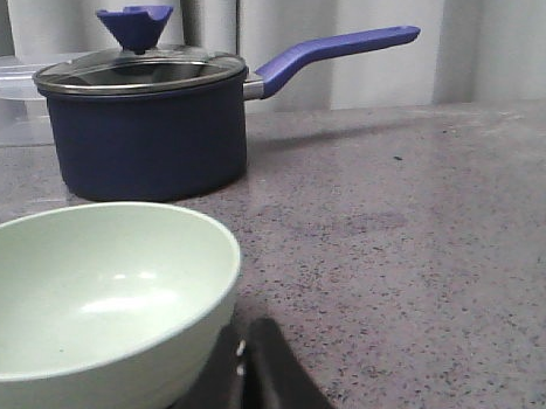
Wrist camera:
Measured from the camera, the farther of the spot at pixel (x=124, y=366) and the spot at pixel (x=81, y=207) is the spot at pixel (x=81, y=207).
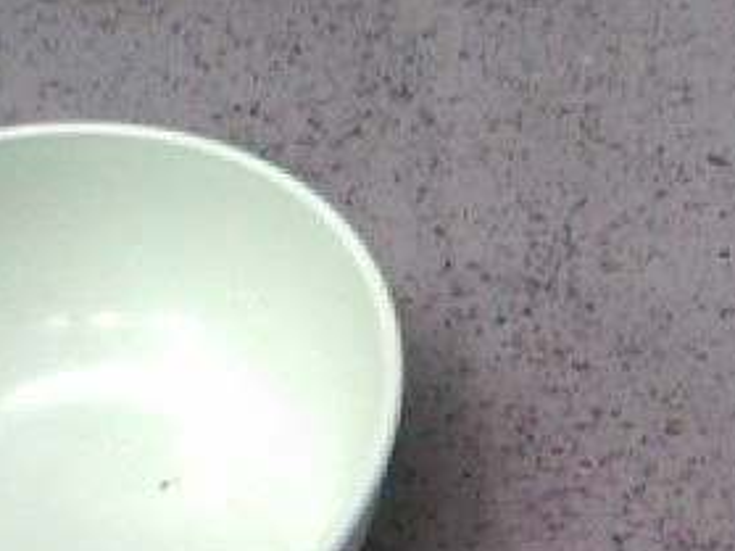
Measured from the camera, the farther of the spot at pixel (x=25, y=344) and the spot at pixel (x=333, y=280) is the spot at pixel (x=25, y=344).
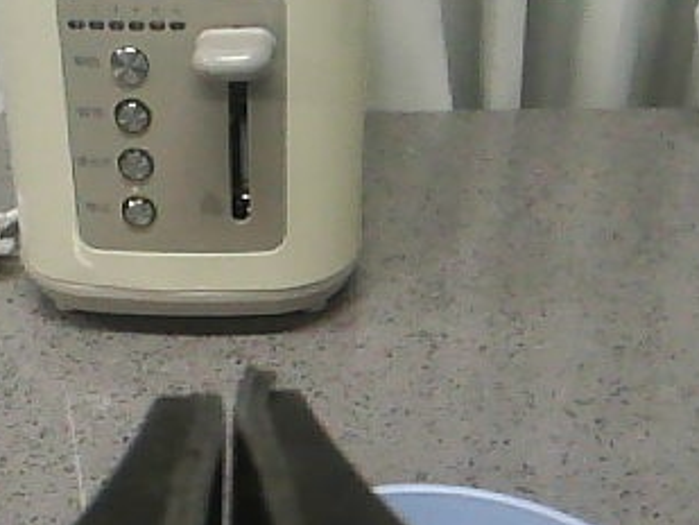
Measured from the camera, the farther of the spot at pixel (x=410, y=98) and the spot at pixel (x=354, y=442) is the spot at pixel (x=410, y=98).
